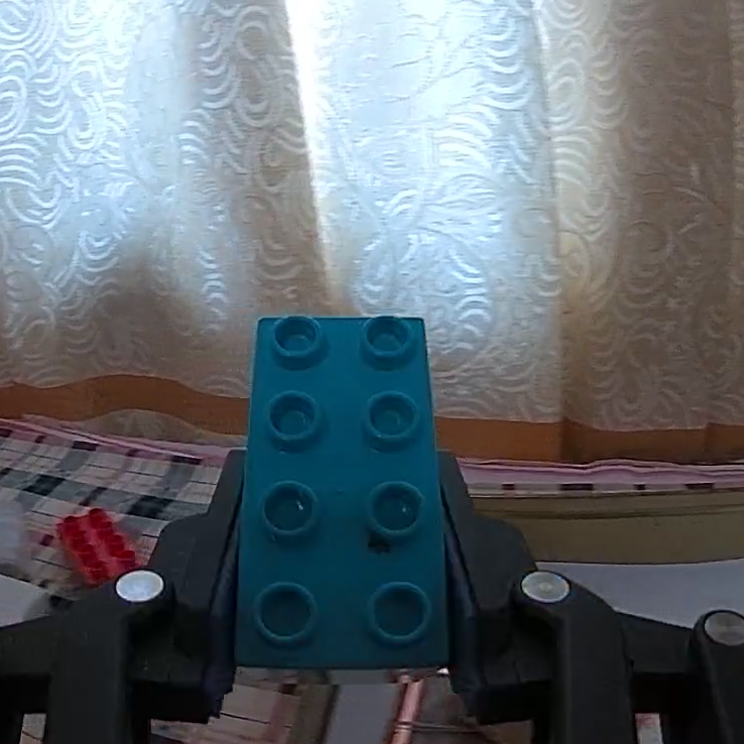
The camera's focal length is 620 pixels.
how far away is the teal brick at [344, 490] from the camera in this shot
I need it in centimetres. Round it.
9 cm
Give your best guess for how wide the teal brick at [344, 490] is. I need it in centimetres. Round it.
3 cm
